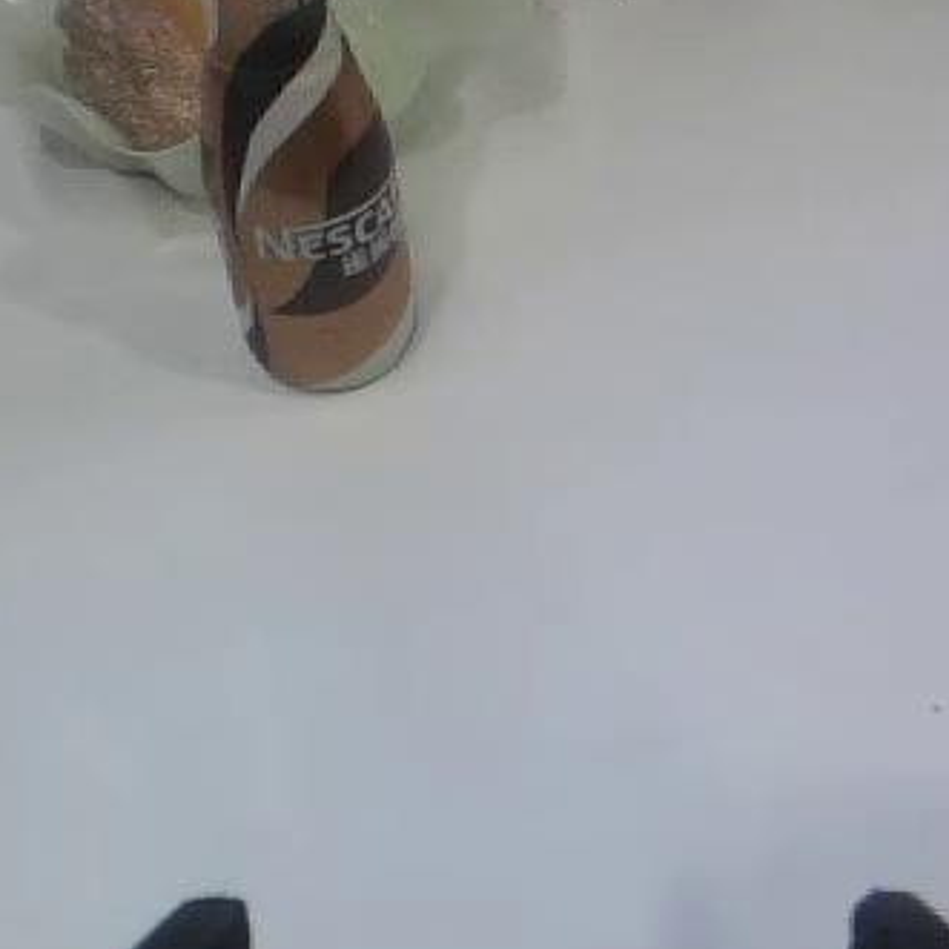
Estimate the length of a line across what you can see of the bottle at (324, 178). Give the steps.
Real size ≈ 5.4 cm
Opposite edges: (211, 198), (394, 167)
Size in the image = √((394 − 211)² + (198 − 167)²) = 186 px
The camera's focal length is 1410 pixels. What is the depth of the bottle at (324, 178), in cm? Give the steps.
Distance from the camera = focal length × real size / size in the image = 1410 × 5.4 / 186 = 40.9 cm
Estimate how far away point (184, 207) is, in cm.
52.3
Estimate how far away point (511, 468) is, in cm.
44.1
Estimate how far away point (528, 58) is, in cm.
57.1
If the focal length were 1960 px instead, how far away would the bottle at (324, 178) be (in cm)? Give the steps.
Distance from the camera = focal length × real size / size in the image = 1960 × 5.4 / 186 = 56.9 cm
